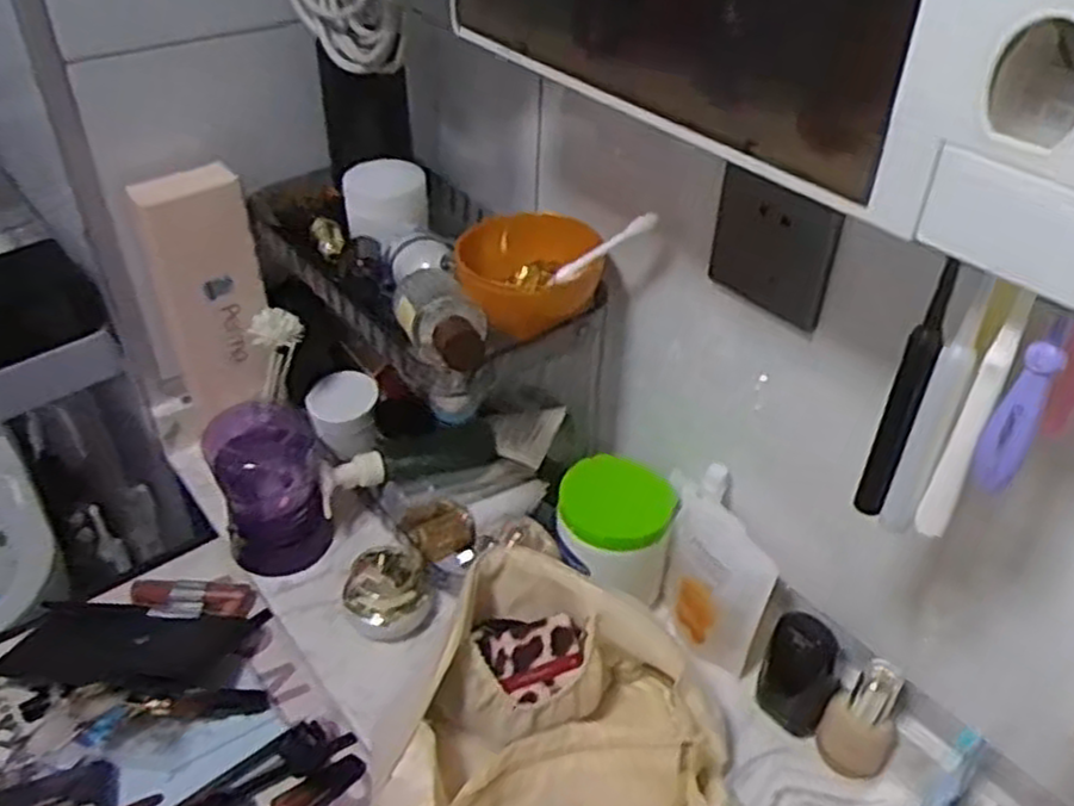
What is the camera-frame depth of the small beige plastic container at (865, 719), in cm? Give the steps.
Edge pixels: (891, 664), (837, 773)
Real size across the line of sight: about 8.6 cm
Size in pixels = sqrt((891 - 837)^2 + (773 - 664)^2) = 122 px
Focal length: about 890 px
Distance from the camera = focal length * real size / size in pixels = 890 * 8.6 / 122 = 62.7 cm
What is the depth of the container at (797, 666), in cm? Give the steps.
Edge pixels: (798, 611), (799, 737)
Real size across the line of sight: about 9.3 cm
Size in pixels = sqrt((799 - 798)^2 + (737 - 611)^2) = 126 px
Distance from the camera = focal length * real size / size in pixels = 890 * 9.3 / 126 = 65.7 cm
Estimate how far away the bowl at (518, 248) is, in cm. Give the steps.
Edge pixels: (453, 272), (604, 272)
Real size across the line of sight: about 11.1 cm
Size in pixels = 604 - 453 = 151 px
Distance from the camera = focal length * real size / size in pixels = 890 * 11.1 / 151 = 65.4 cm
